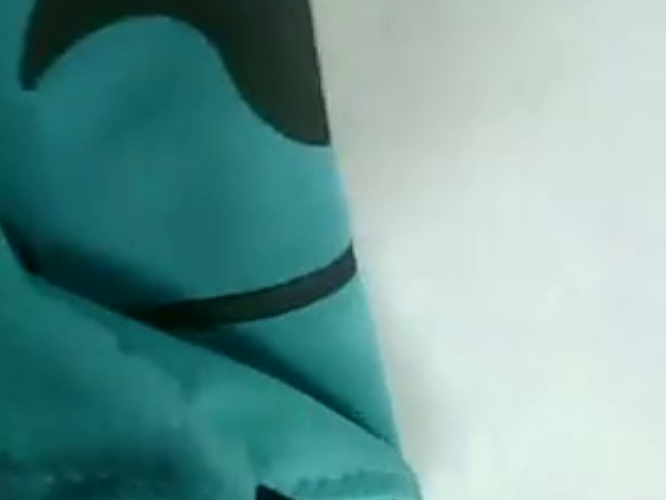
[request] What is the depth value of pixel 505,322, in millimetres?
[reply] around 167 millimetres
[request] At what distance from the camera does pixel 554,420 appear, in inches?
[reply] around 6.8 inches
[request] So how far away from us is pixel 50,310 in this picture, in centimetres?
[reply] around 13.2 centimetres
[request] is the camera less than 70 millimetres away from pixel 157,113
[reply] no
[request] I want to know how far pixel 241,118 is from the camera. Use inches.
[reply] around 5.5 inches
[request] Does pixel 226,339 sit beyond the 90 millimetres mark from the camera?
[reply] yes
